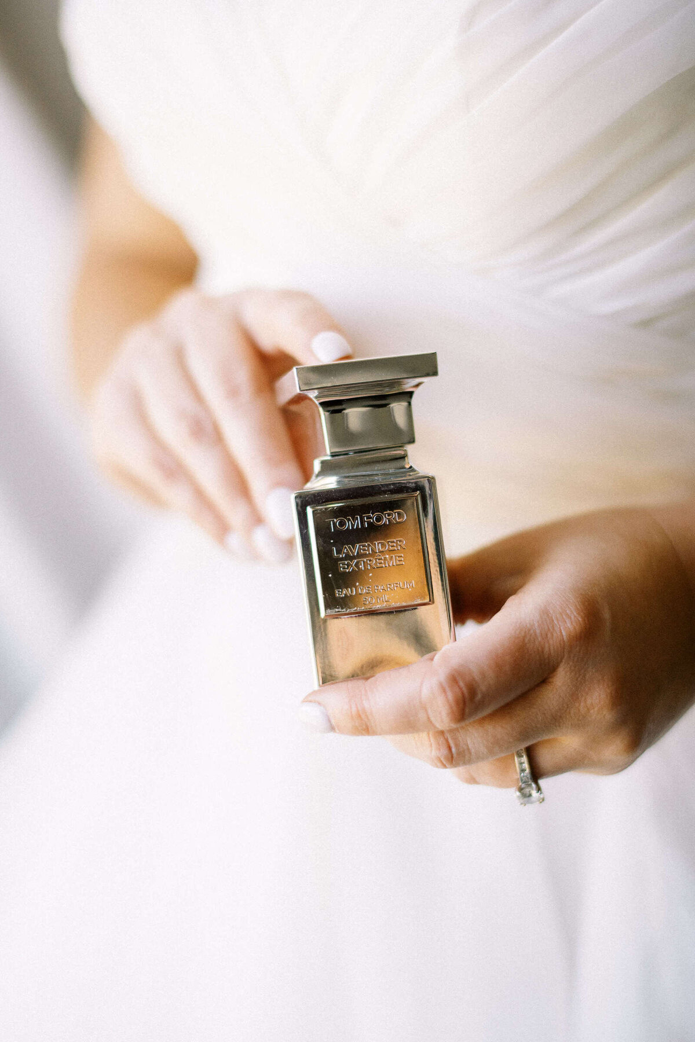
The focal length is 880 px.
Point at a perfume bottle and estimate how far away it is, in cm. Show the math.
Location: (371, 522)
Opposite edges: (362, 359), (377, 672)
Size in the image = sqrt((377 - 362)^2 + (672 - 359)^2) = 313 px
Actual size ≈ 9.8 cm
Distance from the camera = focal length * actual size / size in the image = 880 * 9.8 / 313 = 27.6 cm
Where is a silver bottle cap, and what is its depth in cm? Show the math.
Location: (362, 399)
Opposite edges: (280, 401), (436, 372)
Size in the image = sqrt((436 - 280)^2 + (401 - 372)^2) = 159 px
Actual size ≈ 4.9 cm
Distance from the camera = focal length * actual size / size in the image = 880 * 4.9 / 159 = 27.1 cm
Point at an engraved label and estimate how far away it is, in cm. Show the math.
Location: (370, 556)
Opposite edges: (340, 502), (399, 608)
Size in the image = sqrt((399 - 340)^2 + (608 - 502)^2) = 121 px
Actual size ≈ 3.8 cm
Distance from the camera = focal length * actual size / size in the image = 880 * 3.8 / 121 = 27.6 cm
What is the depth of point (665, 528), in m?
0.342
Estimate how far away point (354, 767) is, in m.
0.368
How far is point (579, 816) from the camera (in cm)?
36.1
